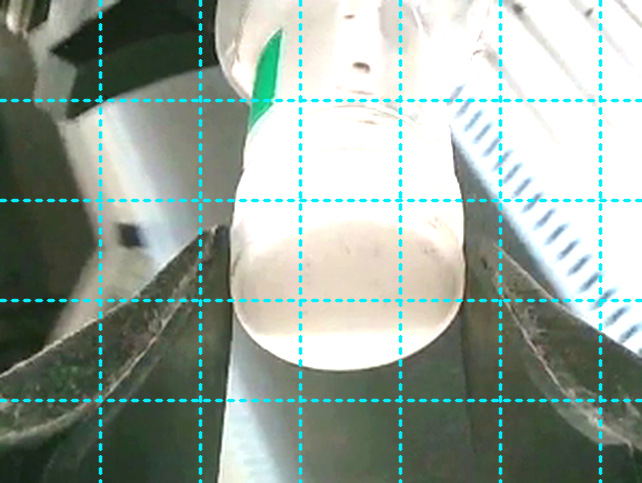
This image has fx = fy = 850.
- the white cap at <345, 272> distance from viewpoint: 0.137 meters
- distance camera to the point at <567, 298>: 0.464 meters
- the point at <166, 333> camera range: 0.099 meters
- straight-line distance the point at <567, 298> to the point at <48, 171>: 3.186 meters
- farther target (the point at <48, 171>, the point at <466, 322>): The point at <48, 171>
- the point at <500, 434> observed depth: 0.113 meters
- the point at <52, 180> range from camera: 3.378 meters
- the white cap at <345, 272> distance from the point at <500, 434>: 0.037 meters
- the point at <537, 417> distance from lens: 0.089 meters
